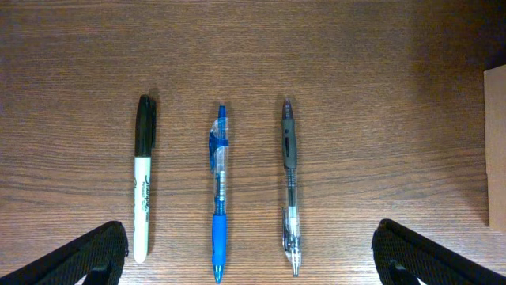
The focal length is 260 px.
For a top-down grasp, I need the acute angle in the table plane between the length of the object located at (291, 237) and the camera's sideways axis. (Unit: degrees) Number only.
87
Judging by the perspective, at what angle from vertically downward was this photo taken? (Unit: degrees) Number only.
1
